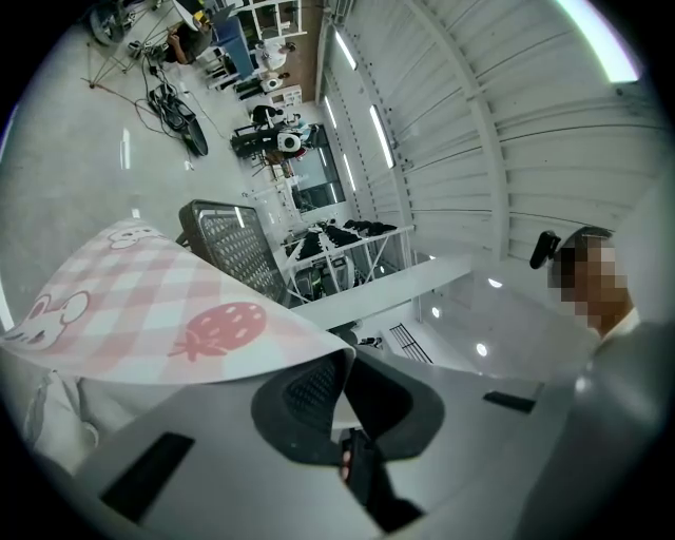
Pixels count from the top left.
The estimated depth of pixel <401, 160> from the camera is 2803 millimeters.
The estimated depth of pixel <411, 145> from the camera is 2314 millimeters.
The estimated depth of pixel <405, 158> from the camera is 2649 millimeters.
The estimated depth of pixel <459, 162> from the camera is 1619 millimeters.
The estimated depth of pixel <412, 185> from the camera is 2796 millimeters.
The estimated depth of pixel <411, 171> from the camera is 2653 millimeters.
